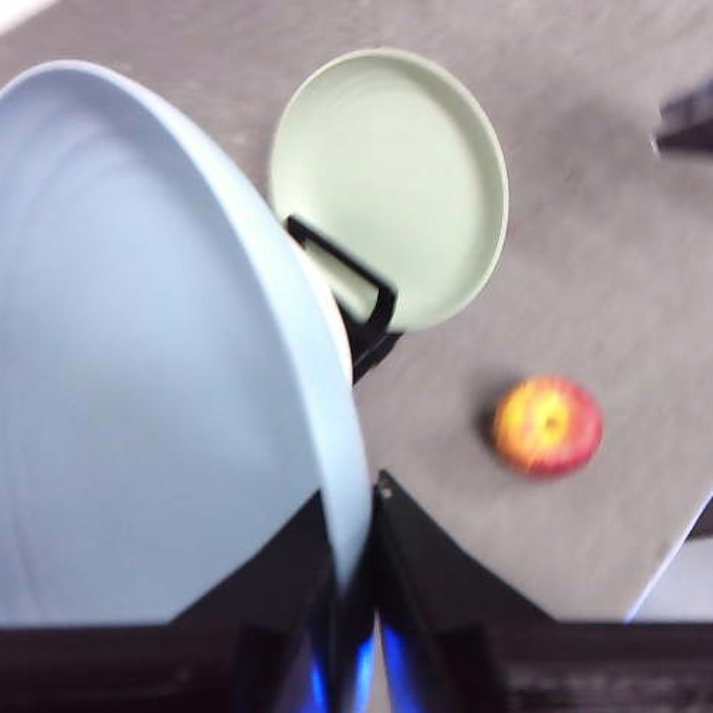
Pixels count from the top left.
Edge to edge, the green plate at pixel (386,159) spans 7in.
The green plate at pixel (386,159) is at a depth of 20in.
